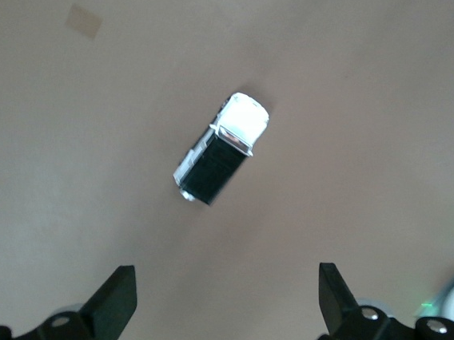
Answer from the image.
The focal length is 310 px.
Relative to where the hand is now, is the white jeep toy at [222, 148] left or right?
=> Left.
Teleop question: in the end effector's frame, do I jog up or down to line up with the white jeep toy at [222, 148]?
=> Up.
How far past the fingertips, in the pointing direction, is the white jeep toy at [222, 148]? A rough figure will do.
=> Roughly 18 cm.
